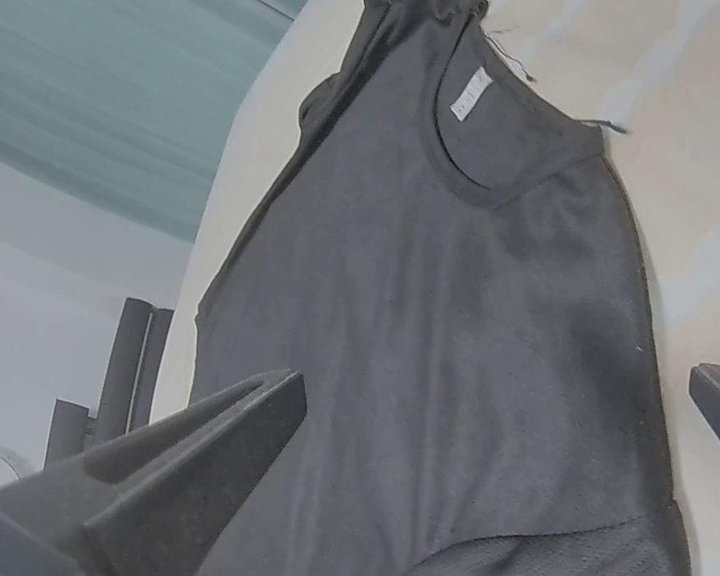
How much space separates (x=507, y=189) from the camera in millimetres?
181

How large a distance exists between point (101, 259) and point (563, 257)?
271.0 centimetres

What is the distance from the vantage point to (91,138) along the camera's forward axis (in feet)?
6.793

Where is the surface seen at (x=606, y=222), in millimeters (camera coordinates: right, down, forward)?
(85, -20, 132)

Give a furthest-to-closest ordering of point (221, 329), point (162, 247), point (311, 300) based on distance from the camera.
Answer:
point (162, 247) → point (221, 329) → point (311, 300)

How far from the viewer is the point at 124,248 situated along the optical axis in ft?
8.120

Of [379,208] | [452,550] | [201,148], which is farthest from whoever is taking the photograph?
[201,148]

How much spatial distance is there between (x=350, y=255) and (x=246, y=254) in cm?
30.2

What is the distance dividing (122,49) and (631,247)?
2165 millimetres

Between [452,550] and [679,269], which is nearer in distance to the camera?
[679,269]

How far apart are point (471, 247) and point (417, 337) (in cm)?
5.3

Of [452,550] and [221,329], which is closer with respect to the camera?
[452,550]

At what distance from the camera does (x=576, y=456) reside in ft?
0.407

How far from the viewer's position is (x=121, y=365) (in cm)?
223.5

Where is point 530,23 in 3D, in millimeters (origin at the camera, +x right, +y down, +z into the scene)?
(91, -147, 196)

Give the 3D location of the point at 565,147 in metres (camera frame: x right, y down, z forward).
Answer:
(0.084, -0.056, 0.156)

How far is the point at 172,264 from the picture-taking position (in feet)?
8.602

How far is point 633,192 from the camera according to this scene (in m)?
0.128

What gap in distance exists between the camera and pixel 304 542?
0.258 metres

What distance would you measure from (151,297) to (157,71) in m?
1.244

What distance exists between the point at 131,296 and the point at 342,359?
2481 millimetres

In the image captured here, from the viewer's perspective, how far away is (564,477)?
126 millimetres

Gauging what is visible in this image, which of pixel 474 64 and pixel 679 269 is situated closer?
pixel 679 269
